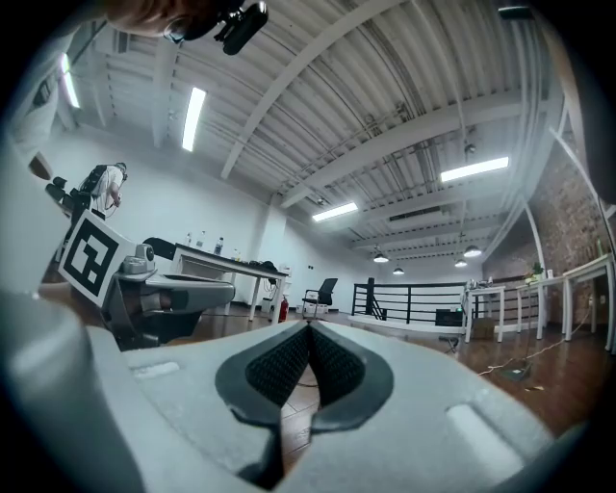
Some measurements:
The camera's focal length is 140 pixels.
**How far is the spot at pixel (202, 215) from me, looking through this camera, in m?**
2.60

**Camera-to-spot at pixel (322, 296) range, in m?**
2.95

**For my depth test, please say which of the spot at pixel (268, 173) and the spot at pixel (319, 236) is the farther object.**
spot at pixel (319, 236)

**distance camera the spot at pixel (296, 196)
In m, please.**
3.28

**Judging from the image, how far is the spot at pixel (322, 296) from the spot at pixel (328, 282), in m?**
0.39

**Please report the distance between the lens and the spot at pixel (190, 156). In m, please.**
2.35

